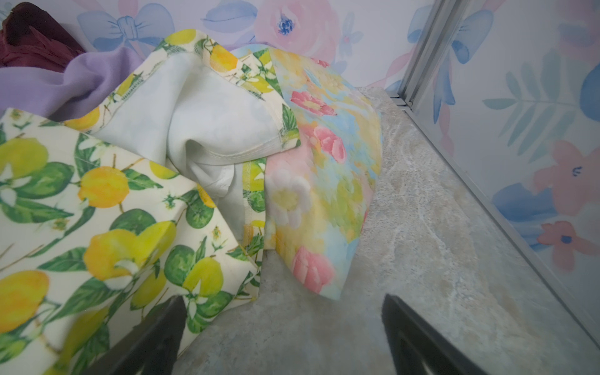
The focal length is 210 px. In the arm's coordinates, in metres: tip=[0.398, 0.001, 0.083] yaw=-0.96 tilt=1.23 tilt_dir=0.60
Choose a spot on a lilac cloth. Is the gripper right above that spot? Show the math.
Lilac cloth: pixel (57, 95)
Where the gripper would land: (278, 339)
Gap right in the image ≈ -0.178 m
Gap up in the image ≈ 0.138 m
Image right, in the arm's axes = (cos(yaw), sin(yaw)) = (cos(-0.96), sin(-0.96)) = (0.574, -0.819)
Image up, in the arm's axes = (-sin(yaw), cos(yaw)) = (0.819, 0.574)
Move = gap right × image right + gap up × image up = -0.178 × (0.574, -0.819) + 0.138 × (0.819, 0.574) = (0.011, 0.225) m
New position = tip + move = (0.398, 0.001) + (0.011, 0.225) = (0.409, 0.226) m
Length of the move = √(0.011² + 0.225²) = 0.225 m
Lined up (within 0.02 m)? 0.225 ≥ 0.02, so no
